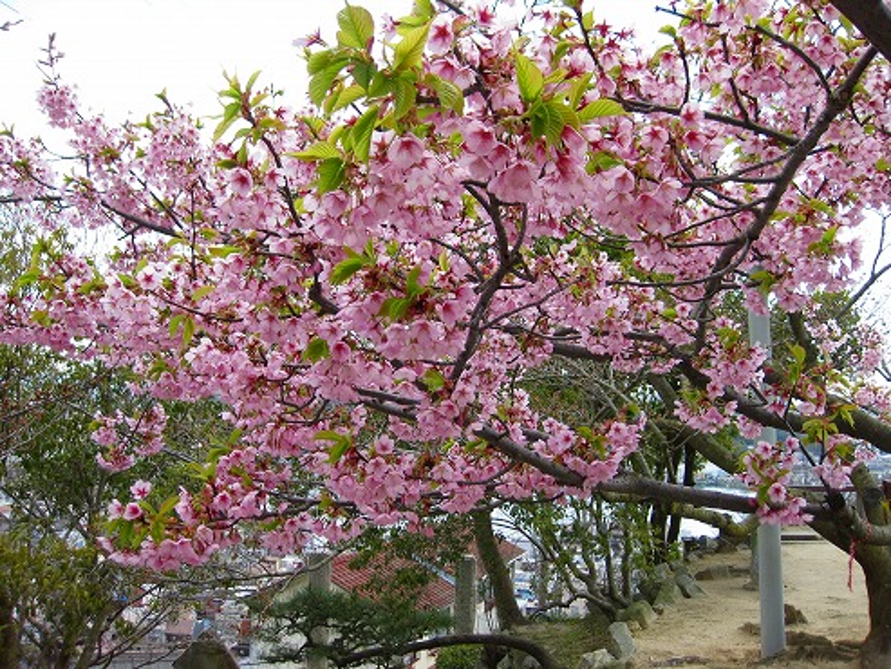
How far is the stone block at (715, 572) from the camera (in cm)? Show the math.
Endpoints: (694, 575), (731, 569)
Real span ≈ 42.3 cm
Apparent span = √((731 − 694)² + (575 − 569)²) = 37 px
Focal length ≈ 760 px
Distance from the camera = focal length × real span / apparent span = 760 × 42.3 / 37 = 868.9 cm
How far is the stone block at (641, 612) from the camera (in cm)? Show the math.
Endpoints: (629, 604), (650, 625)
Real span ≈ 24.9 cm
Apparent span = √((650 − 629)² + (625 − 604)²) = 30 px
Distance from the camera = focal length × real span / apparent span = 760 × 24.9 / 30 = 630.8 cm
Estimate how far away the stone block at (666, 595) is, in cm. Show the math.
Endpoints: (652, 605), (677, 584)
Real span ≈ 29.9 cm
Apparent span = √((677 − 652)² + (605 − 584)²) = 33 px
Distance from the camera = focal length × real span / apparent span = 760 × 29.9 / 33 = 688.6 cm
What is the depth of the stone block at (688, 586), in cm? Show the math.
Endpoints: (676, 573), (696, 598)
Real span ≈ 30.6 cm
Apparent span = √((696 − 676)² + (598 − 573)²) = 32 px
Distance from the camera = focal length × real span / apparent span = 760 × 30.6 / 32 = 726.8 cm
